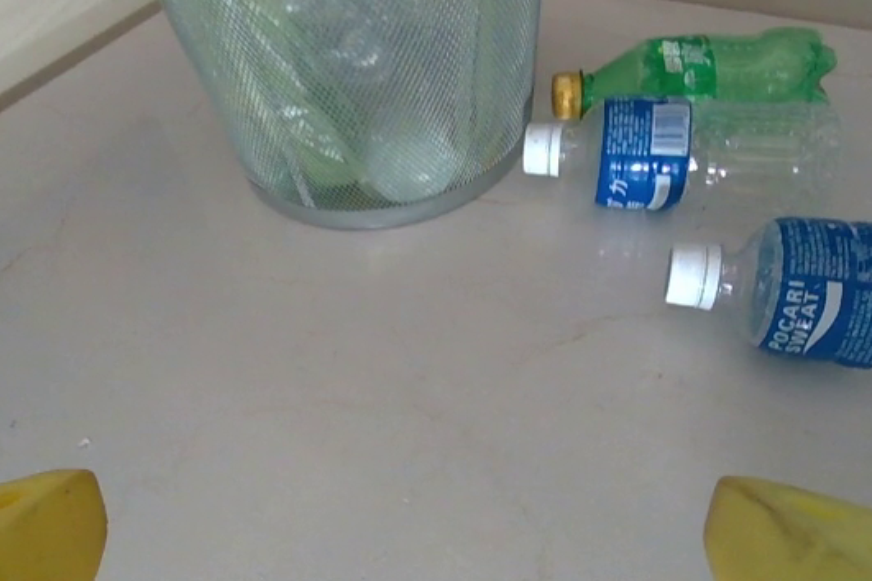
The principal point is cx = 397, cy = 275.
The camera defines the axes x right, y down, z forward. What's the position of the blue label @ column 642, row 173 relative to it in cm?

(13.1, -5.5, 34.5)

